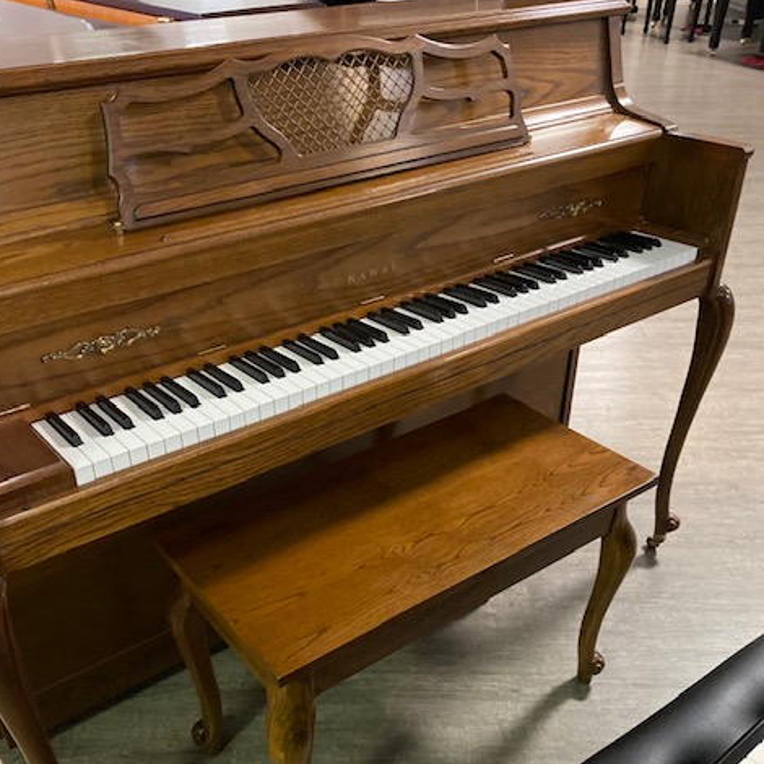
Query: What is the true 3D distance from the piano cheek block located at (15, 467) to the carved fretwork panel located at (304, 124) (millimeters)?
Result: 756mm
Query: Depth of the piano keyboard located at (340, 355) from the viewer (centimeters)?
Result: 219.7cm
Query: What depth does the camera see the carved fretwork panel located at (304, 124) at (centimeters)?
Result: 223.9cm
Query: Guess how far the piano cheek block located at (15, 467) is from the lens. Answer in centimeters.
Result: 190.4cm
